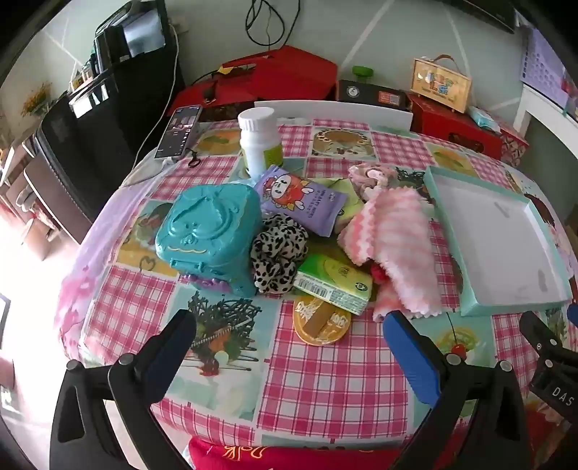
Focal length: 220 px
Judging by eye, the spot at pixel (x=290, y=387) is 0.159 m from the camera.
Between the spot at pixel (x=359, y=91) and the spot at pixel (x=128, y=335), the greater distance from the camera belongs to the spot at pixel (x=359, y=91).
The actual distance between the spot at pixel (x=369, y=278) and the spot at pixel (x=128, y=335) is close to 0.264 m.
